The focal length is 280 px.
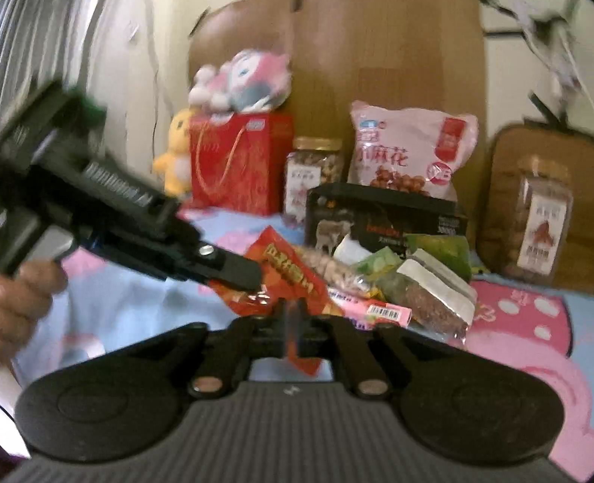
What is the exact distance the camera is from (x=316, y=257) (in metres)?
0.258

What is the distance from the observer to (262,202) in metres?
0.511

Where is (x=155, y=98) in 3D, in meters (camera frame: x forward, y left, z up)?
(0.712, 0.443, 0.447)

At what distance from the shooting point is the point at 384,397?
53 mm

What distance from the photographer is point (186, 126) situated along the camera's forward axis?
0.551m

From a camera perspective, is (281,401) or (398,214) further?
(398,214)

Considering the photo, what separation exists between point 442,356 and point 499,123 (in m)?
0.496

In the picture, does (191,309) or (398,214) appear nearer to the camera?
(191,309)

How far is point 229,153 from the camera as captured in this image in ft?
1.654

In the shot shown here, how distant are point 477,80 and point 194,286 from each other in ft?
1.793

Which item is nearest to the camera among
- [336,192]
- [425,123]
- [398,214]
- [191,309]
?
[191,309]

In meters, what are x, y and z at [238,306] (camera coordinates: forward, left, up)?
(0.160, 0.034, -0.039)

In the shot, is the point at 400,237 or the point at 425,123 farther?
the point at 425,123

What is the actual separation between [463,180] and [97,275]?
1.896 feet

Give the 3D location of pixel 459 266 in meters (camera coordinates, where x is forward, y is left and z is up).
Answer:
(0.232, -0.154, -0.024)

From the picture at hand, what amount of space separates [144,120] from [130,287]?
26.82 inches

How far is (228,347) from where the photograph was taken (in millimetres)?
73

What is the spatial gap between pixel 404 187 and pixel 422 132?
0.346ft

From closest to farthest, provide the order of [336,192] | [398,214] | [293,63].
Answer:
[398,214], [336,192], [293,63]

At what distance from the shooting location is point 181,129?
55.9 centimetres

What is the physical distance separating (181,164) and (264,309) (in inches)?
21.40

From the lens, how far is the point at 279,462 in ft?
0.117

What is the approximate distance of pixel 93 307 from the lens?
22.3 cm
